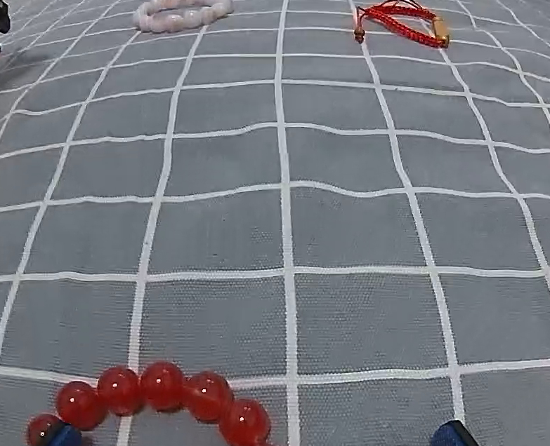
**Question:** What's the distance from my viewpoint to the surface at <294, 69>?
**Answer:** Close to 222 millimeters.

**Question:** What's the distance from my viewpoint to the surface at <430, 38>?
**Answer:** Close to 248 millimeters.

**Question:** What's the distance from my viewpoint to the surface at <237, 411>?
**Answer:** Close to 108 millimeters.

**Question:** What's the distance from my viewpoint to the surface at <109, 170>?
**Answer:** Close to 173 millimeters.

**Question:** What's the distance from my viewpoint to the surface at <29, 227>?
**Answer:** Close to 154 millimeters.

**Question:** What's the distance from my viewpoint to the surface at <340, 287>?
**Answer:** Close to 137 millimeters.

